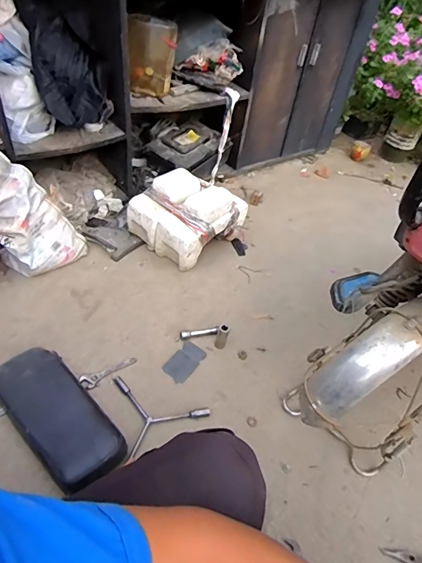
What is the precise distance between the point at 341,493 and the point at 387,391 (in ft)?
0.956

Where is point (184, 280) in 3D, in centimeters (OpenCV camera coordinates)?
(-8.1, -0.4, 113.8)

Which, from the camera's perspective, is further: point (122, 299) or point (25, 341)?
point (122, 299)

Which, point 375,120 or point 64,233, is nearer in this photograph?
point 64,233

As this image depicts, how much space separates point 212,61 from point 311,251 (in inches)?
28.93

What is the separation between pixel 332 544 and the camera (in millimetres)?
710

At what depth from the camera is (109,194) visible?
1330 millimetres

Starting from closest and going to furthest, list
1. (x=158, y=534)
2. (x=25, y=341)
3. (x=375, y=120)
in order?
(x=158, y=534)
(x=25, y=341)
(x=375, y=120)

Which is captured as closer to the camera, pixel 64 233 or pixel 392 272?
pixel 392 272

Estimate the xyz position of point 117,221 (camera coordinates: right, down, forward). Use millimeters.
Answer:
(-315, -202, 1274)

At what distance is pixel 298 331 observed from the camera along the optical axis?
106.3cm

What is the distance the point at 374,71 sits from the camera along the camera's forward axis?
174.5 cm

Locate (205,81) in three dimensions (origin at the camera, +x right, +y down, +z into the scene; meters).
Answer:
(-0.018, -0.685, 1.295)

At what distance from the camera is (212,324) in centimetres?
104.4

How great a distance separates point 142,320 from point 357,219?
93.7 cm

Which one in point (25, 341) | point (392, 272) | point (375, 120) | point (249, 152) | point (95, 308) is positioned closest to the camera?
point (392, 272)

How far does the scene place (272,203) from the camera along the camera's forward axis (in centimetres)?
149.7

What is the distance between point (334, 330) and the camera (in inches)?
41.72

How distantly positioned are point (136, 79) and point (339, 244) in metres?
0.874

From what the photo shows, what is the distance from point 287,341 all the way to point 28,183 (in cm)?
79.1

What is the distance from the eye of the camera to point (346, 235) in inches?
54.42

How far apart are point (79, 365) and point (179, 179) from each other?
0.631 meters

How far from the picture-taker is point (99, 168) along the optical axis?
1382 millimetres
